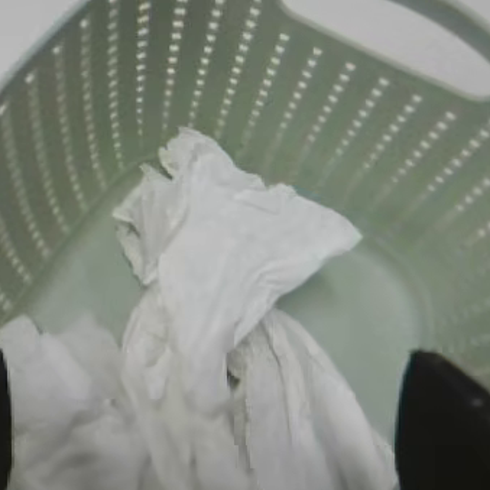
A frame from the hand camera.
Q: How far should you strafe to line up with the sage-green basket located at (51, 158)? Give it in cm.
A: left by 4.6
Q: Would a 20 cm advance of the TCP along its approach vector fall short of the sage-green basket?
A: no
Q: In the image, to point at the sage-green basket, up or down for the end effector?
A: up
